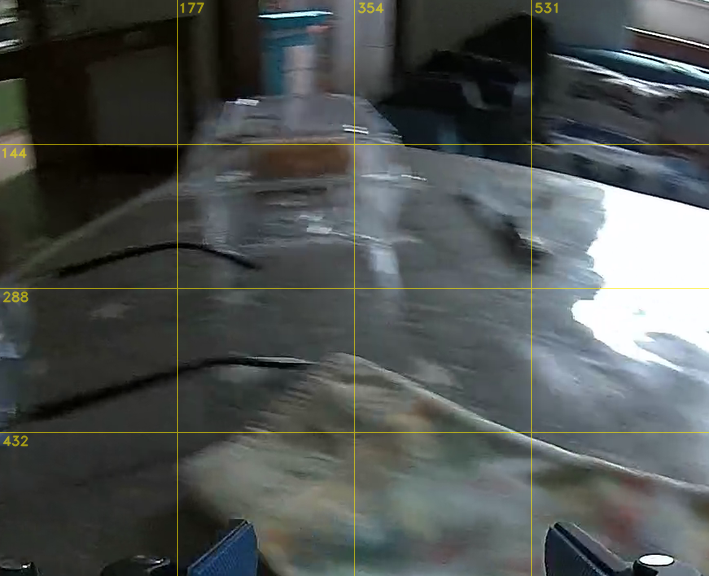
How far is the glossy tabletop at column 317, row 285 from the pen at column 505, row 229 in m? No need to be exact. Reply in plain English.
Around 0.15 metres, point to point.
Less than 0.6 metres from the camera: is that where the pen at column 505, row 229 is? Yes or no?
Yes
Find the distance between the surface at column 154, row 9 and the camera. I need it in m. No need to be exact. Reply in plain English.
About 2.42 metres from the camera.
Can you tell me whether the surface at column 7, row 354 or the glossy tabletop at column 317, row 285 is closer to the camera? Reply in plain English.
The surface at column 7, row 354 is in front.
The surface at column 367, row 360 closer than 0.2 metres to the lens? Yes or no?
No
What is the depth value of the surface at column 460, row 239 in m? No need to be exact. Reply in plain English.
Roughly 0.41 metres from the viewpoint.
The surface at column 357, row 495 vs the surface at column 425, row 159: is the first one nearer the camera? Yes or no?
Yes
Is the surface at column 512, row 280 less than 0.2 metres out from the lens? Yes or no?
No
